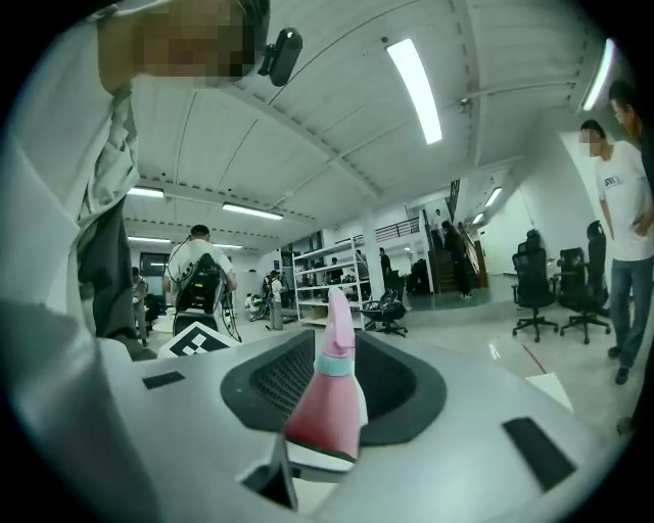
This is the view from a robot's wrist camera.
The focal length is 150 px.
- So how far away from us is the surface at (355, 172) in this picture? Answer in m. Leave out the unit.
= 2.43
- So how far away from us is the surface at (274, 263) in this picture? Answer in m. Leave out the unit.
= 4.94
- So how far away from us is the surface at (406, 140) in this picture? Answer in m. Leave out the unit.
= 1.80
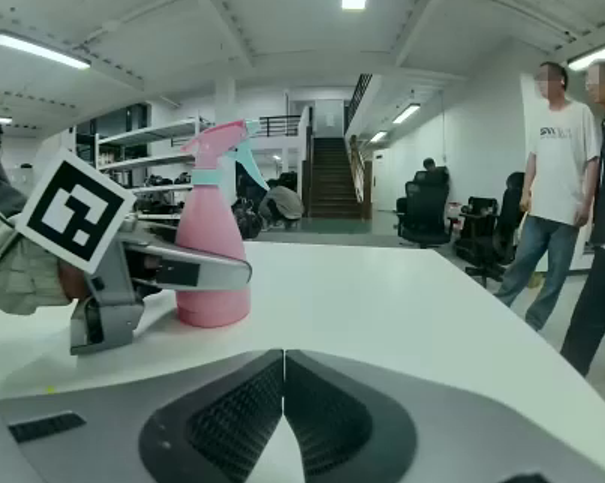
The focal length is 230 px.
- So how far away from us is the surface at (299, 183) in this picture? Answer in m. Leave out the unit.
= 4.89
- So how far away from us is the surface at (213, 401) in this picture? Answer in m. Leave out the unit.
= 0.06
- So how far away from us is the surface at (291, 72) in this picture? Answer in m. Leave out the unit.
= 2.84
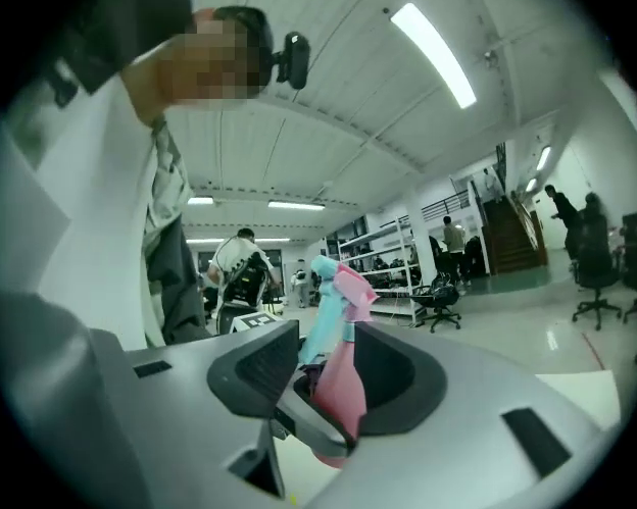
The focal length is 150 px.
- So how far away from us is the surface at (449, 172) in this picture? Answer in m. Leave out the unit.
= 2.11
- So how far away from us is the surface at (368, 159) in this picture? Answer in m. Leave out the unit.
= 2.29
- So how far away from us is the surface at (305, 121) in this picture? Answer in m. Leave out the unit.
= 1.44
